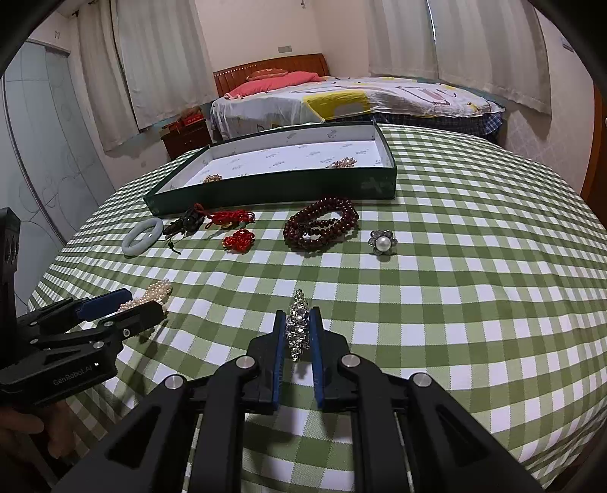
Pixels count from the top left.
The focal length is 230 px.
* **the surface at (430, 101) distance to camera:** 67.8 cm.
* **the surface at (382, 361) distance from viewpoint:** 11.0 cm.
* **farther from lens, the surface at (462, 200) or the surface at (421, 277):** The surface at (462, 200).
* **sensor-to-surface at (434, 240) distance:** 16.4 cm.
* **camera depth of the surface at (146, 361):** 13.2 cm.
